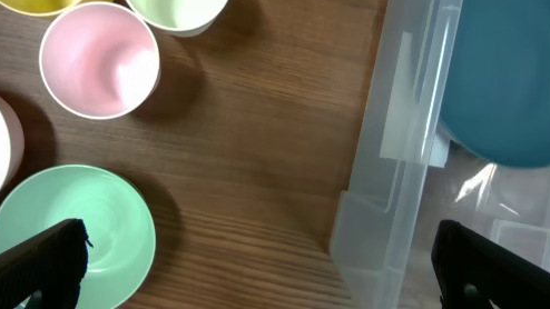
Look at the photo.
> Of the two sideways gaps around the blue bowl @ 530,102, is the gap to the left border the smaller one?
no
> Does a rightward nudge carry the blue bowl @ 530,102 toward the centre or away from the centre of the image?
away from the centre
